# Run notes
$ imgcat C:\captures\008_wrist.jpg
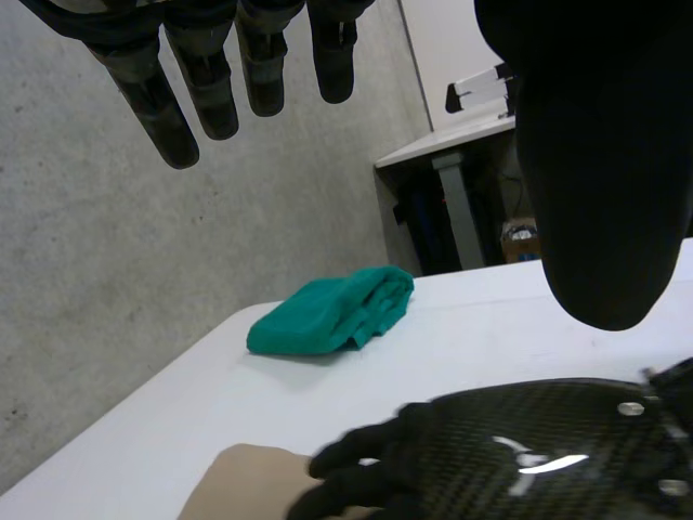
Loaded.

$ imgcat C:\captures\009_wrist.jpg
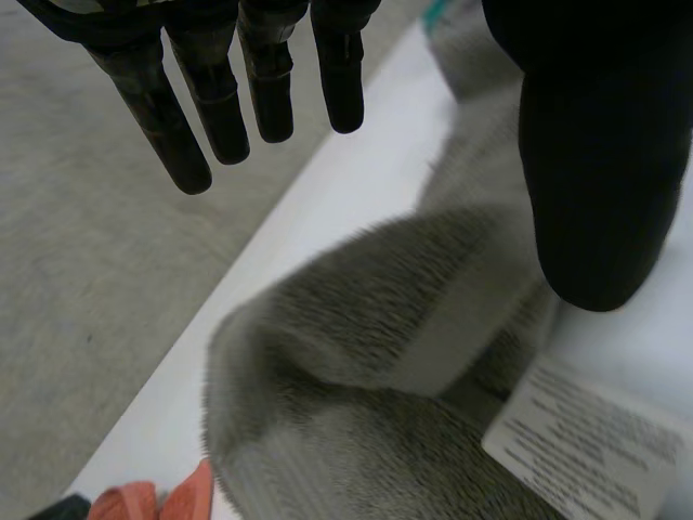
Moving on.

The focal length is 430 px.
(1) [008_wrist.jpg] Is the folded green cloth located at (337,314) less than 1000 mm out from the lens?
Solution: Yes.
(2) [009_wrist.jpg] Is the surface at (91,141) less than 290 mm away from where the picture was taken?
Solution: No.
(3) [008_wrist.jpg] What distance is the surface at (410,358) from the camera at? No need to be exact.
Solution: About 494 mm.
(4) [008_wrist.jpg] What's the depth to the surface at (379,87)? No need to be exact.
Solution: About 1936 mm.
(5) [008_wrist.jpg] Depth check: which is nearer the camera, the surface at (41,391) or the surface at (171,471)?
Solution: The surface at (171,471).
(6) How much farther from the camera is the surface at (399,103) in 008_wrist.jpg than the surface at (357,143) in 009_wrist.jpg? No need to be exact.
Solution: 1552 mm.
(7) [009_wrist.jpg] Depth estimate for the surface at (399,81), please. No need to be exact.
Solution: About 671 mm.
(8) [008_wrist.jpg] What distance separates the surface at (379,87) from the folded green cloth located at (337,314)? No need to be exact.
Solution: About 1657 mm.
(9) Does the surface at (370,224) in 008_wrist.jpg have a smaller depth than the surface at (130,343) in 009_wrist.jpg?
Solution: No.
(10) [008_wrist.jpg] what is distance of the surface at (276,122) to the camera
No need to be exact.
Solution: About 1156 mm.
